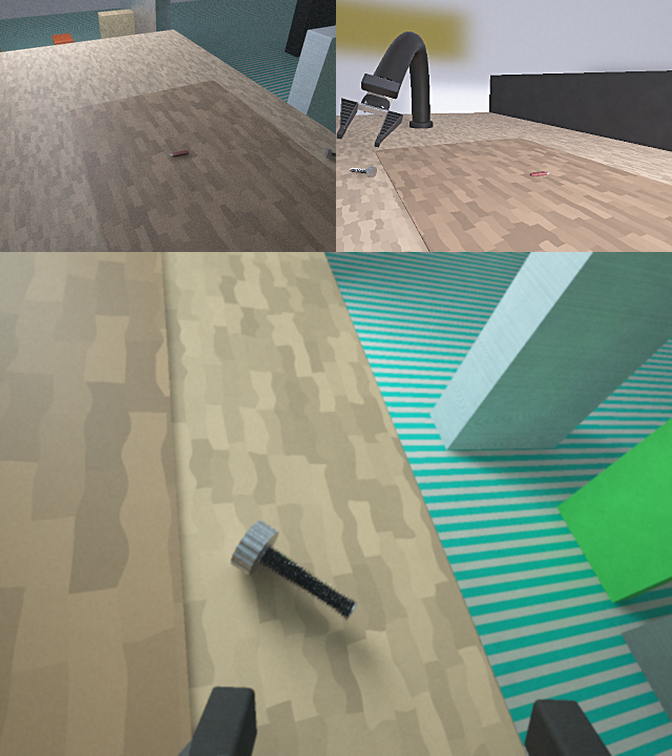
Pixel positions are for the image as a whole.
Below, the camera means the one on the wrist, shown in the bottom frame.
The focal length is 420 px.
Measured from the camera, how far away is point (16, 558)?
0.452 feet

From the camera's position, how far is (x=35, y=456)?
0.16 meters

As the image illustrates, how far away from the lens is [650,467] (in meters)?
1.02

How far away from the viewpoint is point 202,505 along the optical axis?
169 mm

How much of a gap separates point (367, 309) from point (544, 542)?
3.486ft

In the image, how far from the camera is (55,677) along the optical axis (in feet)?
0.40

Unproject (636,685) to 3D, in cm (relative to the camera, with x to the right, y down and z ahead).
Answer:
(72.6, 43.7, 101.3)

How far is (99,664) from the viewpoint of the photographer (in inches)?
5.04

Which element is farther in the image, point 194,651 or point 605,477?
point 605,477

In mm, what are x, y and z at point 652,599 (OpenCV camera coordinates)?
(891, 268, 1181)

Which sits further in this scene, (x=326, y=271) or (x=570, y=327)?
(x=570, y=327)

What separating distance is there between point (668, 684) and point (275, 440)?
1.21 m

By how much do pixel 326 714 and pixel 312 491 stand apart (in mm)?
90

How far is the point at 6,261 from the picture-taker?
0.695 ft

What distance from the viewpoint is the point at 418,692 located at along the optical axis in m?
0.15

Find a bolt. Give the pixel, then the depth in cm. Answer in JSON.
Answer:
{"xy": [262, 552], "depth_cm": 15.0}

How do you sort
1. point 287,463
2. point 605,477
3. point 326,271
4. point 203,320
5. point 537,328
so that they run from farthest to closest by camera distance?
point 605,477
point 537,328
point 326,271
point 203,320
point 287,463

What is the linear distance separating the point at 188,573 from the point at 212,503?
3.2 cm
